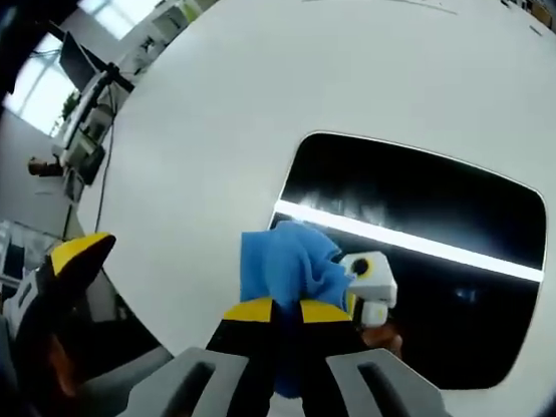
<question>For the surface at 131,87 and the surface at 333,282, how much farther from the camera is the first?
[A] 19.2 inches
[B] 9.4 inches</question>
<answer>[A]</answer>
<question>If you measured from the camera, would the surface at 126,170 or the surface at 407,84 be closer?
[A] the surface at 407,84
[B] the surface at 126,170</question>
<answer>[A]</answer>
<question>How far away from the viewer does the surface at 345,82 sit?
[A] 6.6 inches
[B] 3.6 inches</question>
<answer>[A]</answer>
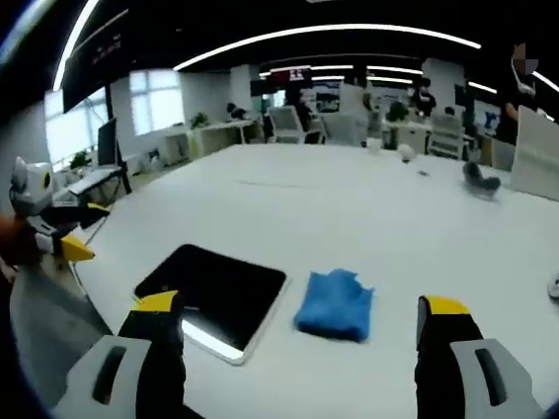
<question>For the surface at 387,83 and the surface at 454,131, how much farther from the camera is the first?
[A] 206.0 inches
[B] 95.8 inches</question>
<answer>[B]</answer>
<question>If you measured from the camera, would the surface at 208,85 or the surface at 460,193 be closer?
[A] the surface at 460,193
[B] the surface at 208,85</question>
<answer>[A]</answer>
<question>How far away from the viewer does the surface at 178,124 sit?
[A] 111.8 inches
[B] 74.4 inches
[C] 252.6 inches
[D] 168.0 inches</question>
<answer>[D]</answer>
